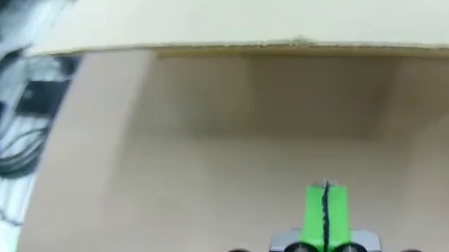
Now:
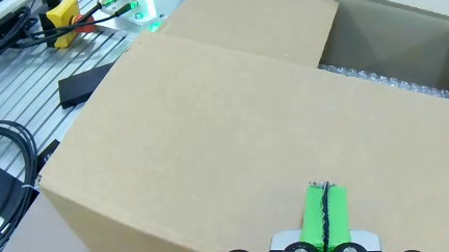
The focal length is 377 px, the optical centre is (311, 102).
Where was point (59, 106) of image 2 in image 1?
hidden
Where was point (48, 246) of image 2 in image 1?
[112, 64]
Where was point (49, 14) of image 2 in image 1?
out of view
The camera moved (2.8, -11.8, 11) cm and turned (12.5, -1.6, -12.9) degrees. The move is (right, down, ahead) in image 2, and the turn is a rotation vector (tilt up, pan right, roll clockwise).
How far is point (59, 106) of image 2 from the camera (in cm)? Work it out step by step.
Match in image 1: hidden, so can't triangulate
Depth by eye ≈ 51.9 cm
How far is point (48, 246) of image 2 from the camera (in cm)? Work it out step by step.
Match in image 1: (112, 64)
Lens distortion: too large to triangulate
Depth by eye ≈ 22.9 cm
